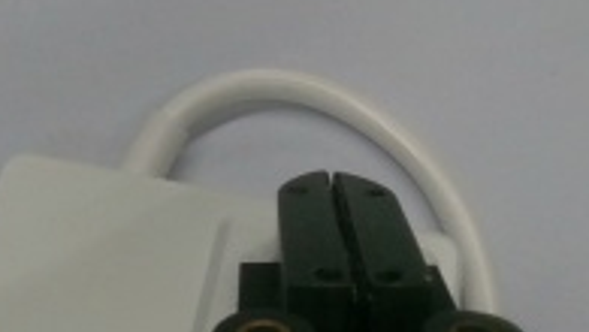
Which sits closer to the camera, the point at x=309, y=252 or the point at x=1, y=79, in this frame?
1. the point at x=1, y=79
2. the point at x=309, y=252
Answer: 2. the point at x=309, y=252
I'd like the distance from the camera to the point at x=472, y=146.
1. 15 centimetres
2. 25 centimetres
3. 10 centimetres
4. 40 centimetres
Answer: 1. 15 centimetres
How far from the point at x=309, y=252 is the point at x=472, y=146?
1. 8 centimetres
2. 14 centimetres
Answer: 1. 8 centimetres
I want to know how far the point at x=536, y=212 is from the camera.
1. 29 centimetres
2. 15 centimetres
Answer: 2. 15 centimetres
Which object has the greater depth, the point at x=261, y=61 or the point at x=376, y=242?
1. the point at x=261, y=61
2. the point at x=376, y=242
Answer: 1. the point at x=261, y=61
The point at x=261, y=61 and the point at x=376, y=242: distance?
1. 9 centimetres
2. 4 centimetres
Answer: 1. 9 centimetres
depth from camera for the point at x=92, y=101
1. 27 centimetres
2. 9 centimetres
3. 15 centimetres
4. 47 centimetres
Answer: 3. 15 centimetres
